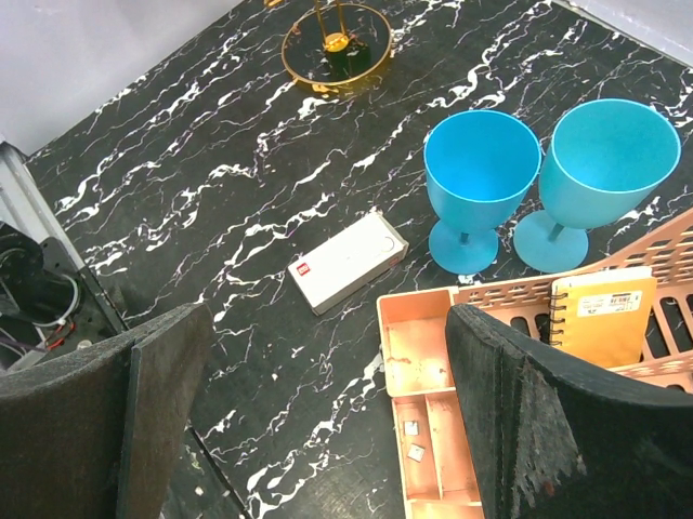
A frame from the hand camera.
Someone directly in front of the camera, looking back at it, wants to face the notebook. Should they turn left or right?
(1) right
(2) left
2
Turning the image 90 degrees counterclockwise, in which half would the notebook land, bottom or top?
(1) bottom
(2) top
2
